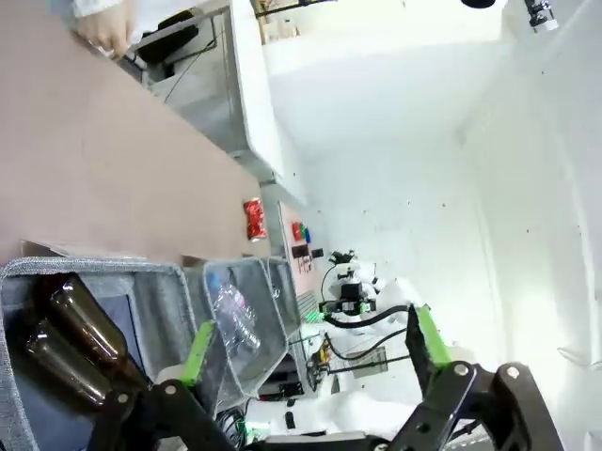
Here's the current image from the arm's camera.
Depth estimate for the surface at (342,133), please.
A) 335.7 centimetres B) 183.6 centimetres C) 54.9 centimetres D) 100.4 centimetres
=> A
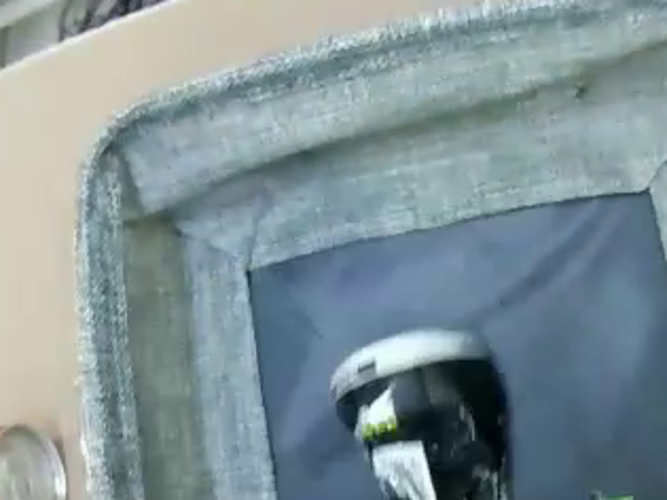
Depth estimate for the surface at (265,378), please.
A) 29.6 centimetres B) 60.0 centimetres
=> A
